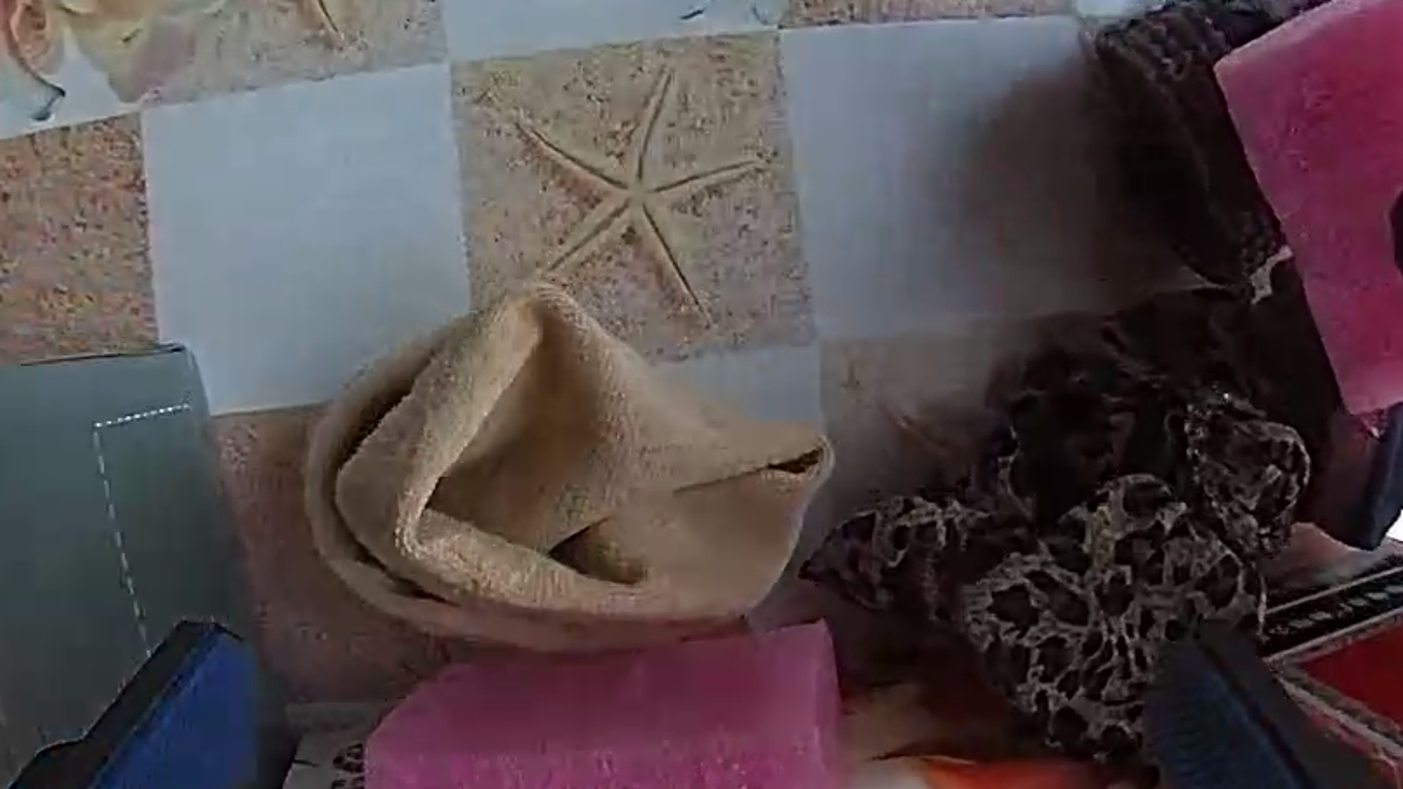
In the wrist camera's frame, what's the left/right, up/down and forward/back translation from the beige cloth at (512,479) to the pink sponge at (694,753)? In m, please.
0.025 m right, 0.037 m down, 0.008 m back
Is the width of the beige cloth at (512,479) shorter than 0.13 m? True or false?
true
